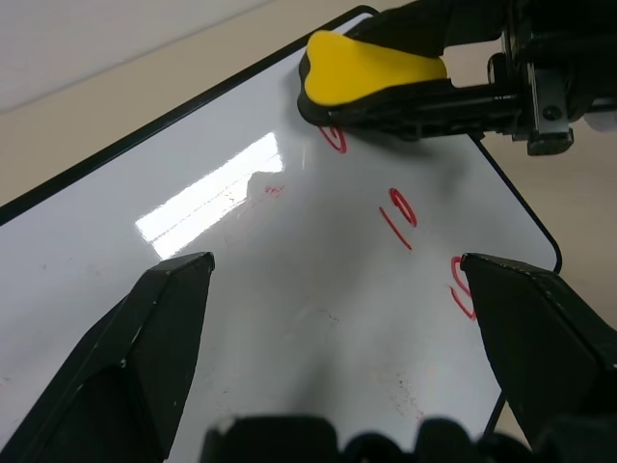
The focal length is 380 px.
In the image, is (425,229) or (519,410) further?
(425,229)

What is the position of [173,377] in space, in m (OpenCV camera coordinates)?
(-0.026, 0.028, 0.074)

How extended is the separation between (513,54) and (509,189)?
9.1 centimetres

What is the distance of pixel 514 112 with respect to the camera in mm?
148

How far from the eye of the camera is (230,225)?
0.492ft

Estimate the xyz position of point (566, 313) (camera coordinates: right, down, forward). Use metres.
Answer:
(0.046, 0.014, 0.067)

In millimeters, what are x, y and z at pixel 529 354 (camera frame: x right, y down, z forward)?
(44, 24, 74)

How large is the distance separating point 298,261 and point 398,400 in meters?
0.07

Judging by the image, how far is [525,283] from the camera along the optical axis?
77 millimetres

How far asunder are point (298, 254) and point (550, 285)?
3.93 inches

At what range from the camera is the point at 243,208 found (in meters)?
0.15

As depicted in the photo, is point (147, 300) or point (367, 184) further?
point (367, 184)

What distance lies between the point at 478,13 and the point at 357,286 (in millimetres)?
122

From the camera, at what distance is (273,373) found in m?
0.14

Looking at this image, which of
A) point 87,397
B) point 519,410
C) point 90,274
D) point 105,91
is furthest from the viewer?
point 105,91

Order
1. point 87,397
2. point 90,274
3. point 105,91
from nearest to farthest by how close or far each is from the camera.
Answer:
point 87,397, point 90,274, point 105,91

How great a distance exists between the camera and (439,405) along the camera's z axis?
161 mm

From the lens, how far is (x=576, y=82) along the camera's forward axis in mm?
140

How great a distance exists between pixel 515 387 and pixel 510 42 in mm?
134

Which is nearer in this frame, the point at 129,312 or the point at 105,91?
the point at 129,312

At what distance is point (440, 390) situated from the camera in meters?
0.16

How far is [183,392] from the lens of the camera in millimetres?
79
